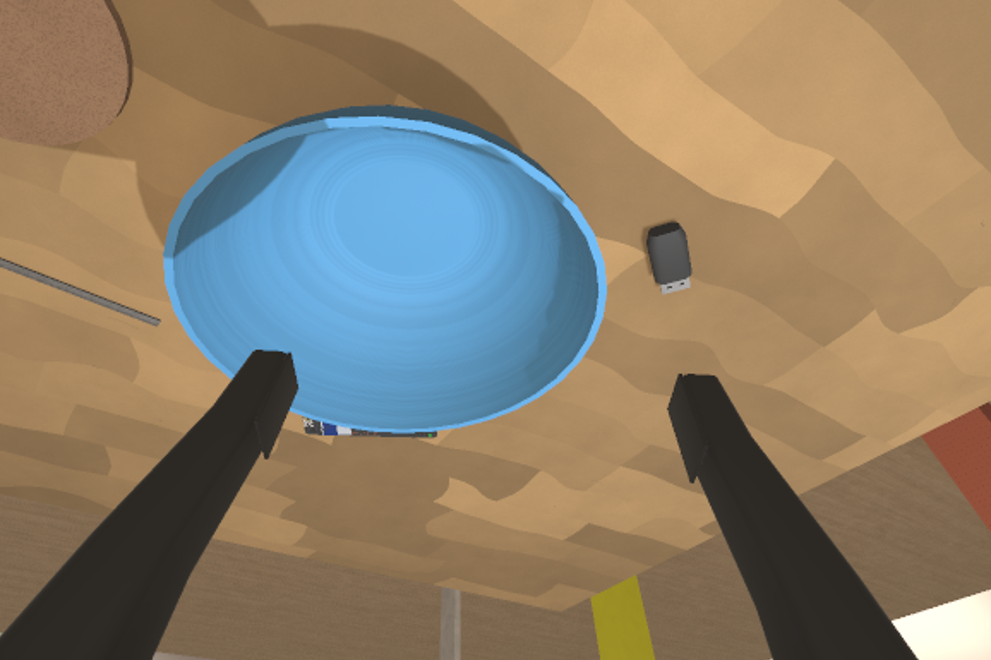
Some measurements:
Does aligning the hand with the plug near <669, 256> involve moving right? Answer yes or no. Yes
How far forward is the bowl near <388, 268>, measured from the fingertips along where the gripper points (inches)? 4.9
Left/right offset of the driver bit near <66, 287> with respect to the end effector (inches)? left by 8.2
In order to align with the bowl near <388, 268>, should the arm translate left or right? left
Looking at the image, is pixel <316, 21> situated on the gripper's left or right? left
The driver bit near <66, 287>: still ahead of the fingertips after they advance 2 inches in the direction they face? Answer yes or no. Yes
